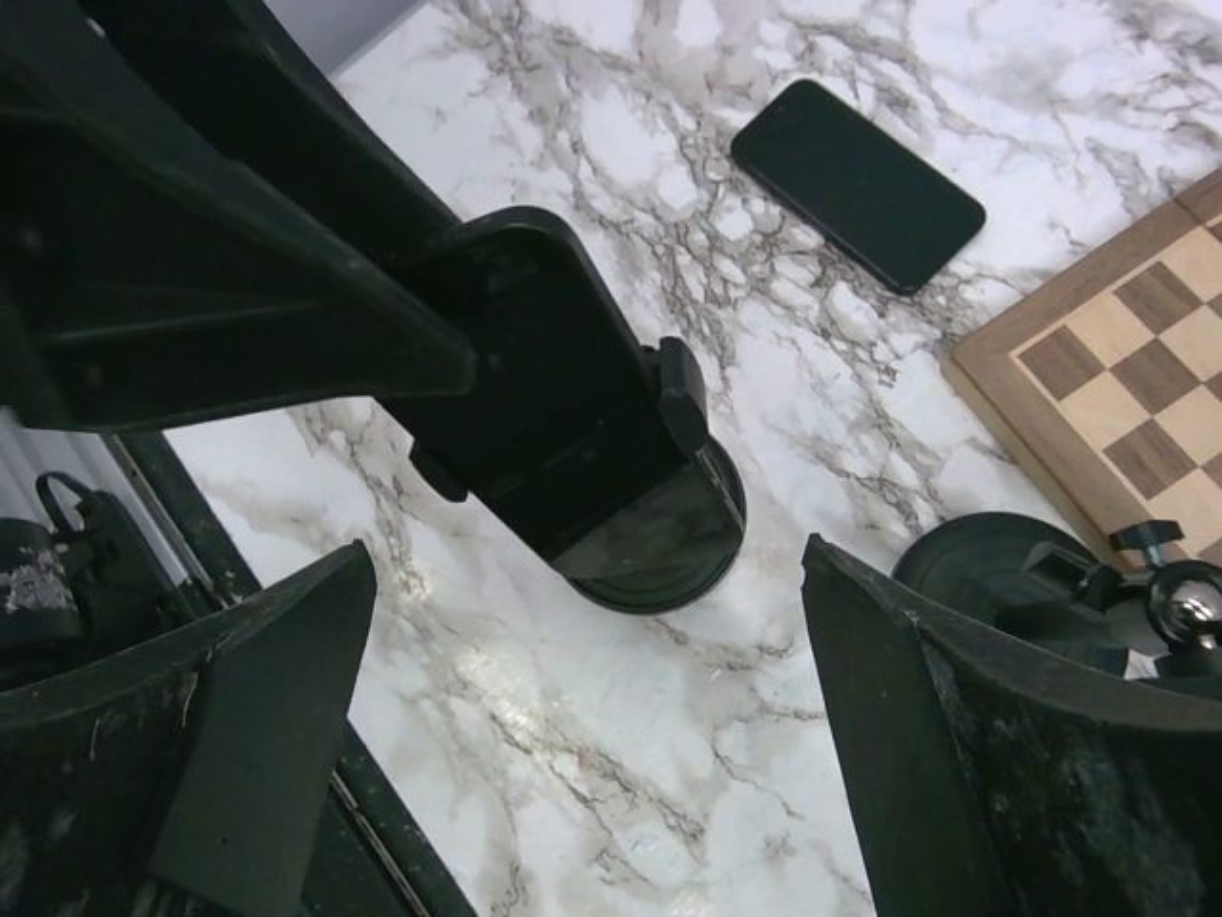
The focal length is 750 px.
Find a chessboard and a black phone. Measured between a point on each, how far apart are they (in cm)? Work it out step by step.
Chessboard: at (1093, 377), depth: about 37.3 cm
Black phone: at (850, 180), depth: about 44.1 cm
Offset in the image plane: about 16.0 cm
Depth offset = 44.1 - 37.3 = 6.8 cm
Distance = sqrt(offset in the image plane^2 + depth offset^2) = sqrt(16.0^2 + 6.8^2) = 17.4 cm
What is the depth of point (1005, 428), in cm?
38.2
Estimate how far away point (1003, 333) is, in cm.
38.6
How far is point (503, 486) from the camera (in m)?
0.24
